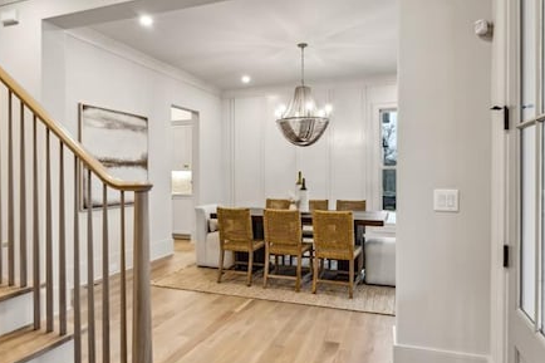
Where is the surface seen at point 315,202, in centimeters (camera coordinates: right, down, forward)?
(63, 31, 585)

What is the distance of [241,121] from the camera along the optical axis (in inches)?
288

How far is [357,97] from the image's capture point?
6.68 m

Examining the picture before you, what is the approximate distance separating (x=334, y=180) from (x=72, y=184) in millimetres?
4319

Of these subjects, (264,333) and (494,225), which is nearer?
(494,225)

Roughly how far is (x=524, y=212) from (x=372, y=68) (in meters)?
4.71

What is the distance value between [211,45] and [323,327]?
3.52 metres

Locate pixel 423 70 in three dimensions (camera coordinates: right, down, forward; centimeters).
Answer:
(86, -64, 226)

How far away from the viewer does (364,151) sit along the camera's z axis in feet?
21.9

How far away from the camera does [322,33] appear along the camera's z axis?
443cm

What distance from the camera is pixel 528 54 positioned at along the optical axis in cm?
167

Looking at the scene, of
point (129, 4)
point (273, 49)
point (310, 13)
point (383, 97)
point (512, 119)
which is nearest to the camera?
point (512, 119)

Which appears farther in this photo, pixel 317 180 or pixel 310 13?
pixel 317 180

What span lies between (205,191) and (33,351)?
200 inches

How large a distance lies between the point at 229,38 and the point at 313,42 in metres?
1.03

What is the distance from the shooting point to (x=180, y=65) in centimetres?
576

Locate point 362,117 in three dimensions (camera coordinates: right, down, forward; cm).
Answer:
(151, -110, 665)

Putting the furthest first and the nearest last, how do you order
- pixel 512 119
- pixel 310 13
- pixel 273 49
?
pixel 273 49 → pixel 310 13 → pixel 512 119

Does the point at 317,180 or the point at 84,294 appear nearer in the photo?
the point at 84,294

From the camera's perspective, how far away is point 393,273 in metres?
4.38

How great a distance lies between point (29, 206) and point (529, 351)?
347 centimetres

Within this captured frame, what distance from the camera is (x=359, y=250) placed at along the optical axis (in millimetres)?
4317

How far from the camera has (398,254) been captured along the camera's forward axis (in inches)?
92.3
